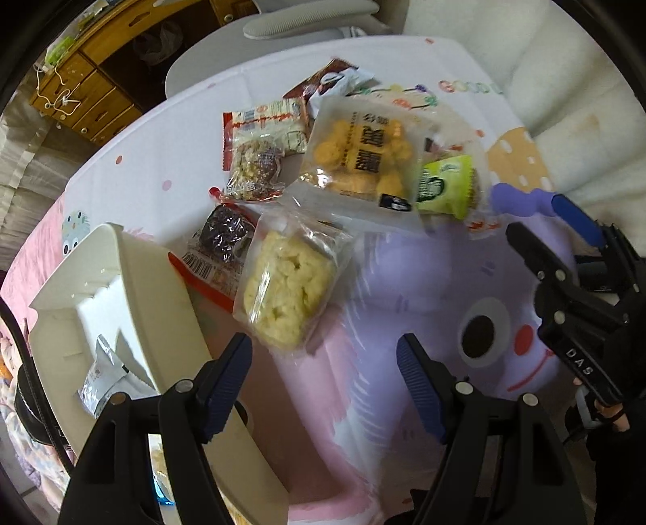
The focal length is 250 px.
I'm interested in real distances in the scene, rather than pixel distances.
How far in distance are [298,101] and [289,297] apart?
17.6 centimetres

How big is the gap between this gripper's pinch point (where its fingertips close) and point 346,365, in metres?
0.076

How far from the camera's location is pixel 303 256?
0.514 ft

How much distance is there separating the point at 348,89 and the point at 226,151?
13.1 cm

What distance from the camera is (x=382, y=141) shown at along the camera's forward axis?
153 mm

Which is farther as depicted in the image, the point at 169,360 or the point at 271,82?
the point at 271,82

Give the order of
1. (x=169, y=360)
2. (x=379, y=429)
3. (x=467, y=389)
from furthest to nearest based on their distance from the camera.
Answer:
(x=379, y=429) → (x=169, y=360) → (x=467, y=389)

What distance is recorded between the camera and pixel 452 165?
14.0 cm

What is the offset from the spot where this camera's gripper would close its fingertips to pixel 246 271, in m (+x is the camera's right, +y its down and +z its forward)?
(-0.051, -0.037, 0.036)

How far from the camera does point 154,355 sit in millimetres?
123

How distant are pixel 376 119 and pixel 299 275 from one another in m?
0.126

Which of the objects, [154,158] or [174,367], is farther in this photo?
[154,158]

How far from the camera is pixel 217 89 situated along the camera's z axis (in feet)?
0.681

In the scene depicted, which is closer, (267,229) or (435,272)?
(267,229)

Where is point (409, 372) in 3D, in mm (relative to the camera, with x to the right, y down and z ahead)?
(38, 43, 98)

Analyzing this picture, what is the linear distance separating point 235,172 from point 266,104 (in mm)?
84

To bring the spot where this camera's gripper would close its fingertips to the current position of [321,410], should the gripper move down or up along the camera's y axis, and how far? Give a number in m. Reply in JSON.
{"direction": "down", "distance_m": 0.083}

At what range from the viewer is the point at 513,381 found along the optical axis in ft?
0.605

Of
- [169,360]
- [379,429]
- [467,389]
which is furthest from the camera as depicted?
[379,429]

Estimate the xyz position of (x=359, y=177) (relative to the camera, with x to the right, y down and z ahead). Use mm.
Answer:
(24, -63, 153)

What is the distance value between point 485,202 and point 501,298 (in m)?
0.092

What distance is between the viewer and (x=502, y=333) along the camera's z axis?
0.615 feet

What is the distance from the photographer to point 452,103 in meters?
0.198

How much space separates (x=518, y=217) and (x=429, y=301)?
0.451 feet

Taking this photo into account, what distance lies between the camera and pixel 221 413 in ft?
0.246

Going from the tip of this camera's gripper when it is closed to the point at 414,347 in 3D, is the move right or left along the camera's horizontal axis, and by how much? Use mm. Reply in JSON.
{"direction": "right", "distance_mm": 41}

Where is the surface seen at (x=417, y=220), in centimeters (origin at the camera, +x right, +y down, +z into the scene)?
(6.7, -3.8, 16.4)
